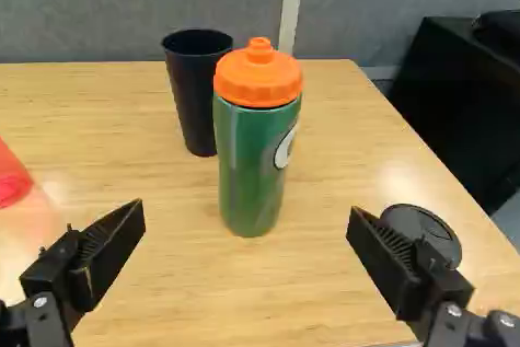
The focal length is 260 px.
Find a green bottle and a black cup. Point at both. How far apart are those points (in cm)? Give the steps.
Green bottle: pixel (255, 79), depth ≈ 17.6 cm
Black cup: pixel (211, 44), depth ≈ 33.9 cm
Difference across the image ≈ 10.3 cm
Depth difference = 33.9 - 17.6 = 16.3 cm
Distance = √(difference across the image² + depth difference²) = √(10.3² + 16.3²) = 19.3 cm
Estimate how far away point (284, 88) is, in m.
0.179
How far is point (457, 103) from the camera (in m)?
0.564
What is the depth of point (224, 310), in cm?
25.0
